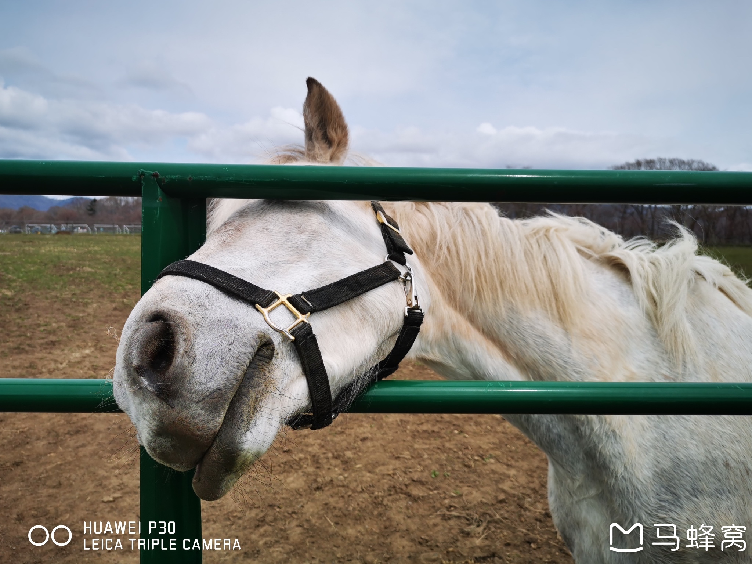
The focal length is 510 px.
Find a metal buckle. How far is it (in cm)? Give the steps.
Position in the image: (289, 308)
Edges: (256, 304), (299, 324)
Apparent size = √((299 - 256)² + (324 - 304)²) = 47 px
Real size ≈ 5.6 cm
Depth = focal length × real size / apparent size = 510 × 5.6 / 47 = 60.8 cm
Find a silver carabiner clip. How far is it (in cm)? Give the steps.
Position in the image: (410, 290)
Edges: (407, 264), (407, 316)
Apparent size = 316 - 264 = 52 px
Real size ≈ 7.4 cm
Depth = focal length × real size / apparent size = 510 × 7.4 / 52 = 72.6 cm
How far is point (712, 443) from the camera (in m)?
0.904
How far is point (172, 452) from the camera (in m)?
0.540
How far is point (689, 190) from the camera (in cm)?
57.7
